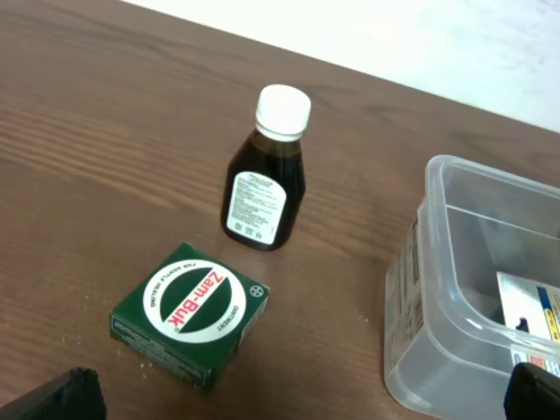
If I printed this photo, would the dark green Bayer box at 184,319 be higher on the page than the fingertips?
yes
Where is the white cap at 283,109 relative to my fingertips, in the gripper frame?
0.006 meters to the left / 0.031 meters up / 0.178 meters forward
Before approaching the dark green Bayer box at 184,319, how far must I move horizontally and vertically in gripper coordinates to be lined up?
0.059 meters to the left / 0.068 meters down
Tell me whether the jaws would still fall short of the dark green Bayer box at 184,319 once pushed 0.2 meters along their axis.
no
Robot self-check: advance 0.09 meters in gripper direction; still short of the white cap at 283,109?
yes
